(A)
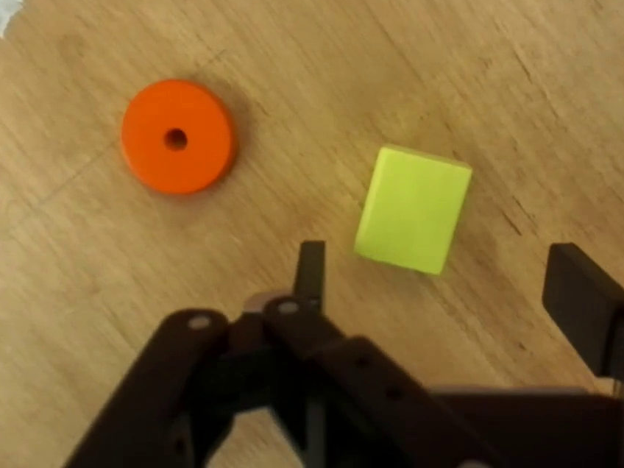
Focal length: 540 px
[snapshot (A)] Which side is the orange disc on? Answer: left
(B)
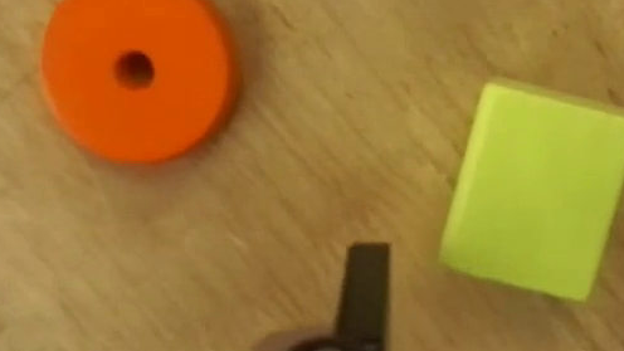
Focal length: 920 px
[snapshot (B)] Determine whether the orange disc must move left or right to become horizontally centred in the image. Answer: right
